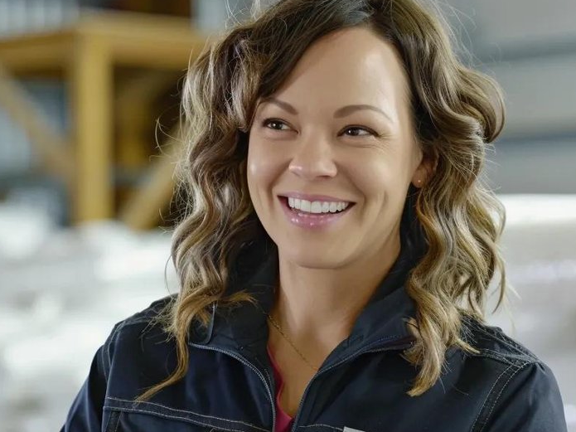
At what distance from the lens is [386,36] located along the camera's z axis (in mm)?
1181

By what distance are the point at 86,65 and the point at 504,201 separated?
12.9 feet

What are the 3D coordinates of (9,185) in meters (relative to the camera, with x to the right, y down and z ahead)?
(-1.95, -0.21, 9.71)

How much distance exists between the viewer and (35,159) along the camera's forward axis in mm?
9748

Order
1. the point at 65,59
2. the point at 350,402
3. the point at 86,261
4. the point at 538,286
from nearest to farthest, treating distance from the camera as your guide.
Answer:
1. the point at 350,402
2. the point at 538,286
3. the point at 86,261
4. the point at 65,59

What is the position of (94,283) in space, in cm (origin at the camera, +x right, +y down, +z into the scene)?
(-54, 19, 391)

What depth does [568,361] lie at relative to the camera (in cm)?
222

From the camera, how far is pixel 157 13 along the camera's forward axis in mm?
10662

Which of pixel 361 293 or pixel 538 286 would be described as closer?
pixel 361 293

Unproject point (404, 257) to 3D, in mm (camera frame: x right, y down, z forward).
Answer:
(105, 37, 1274)

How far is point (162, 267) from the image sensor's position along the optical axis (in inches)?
160

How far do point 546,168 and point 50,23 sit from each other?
4.28m

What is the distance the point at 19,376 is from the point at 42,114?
6.88 m

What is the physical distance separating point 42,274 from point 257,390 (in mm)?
2841

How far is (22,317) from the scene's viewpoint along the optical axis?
3651mm

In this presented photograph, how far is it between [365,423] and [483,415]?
100 millimetres

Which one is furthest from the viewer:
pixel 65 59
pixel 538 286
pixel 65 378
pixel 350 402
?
pixel 65 59

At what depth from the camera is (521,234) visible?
7.11 feet

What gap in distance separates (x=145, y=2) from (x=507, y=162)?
3.92 m

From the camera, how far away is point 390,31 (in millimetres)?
1183

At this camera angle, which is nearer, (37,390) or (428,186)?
(428,186)

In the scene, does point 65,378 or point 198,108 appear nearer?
point 198,108

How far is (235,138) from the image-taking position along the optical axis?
1.25 metres
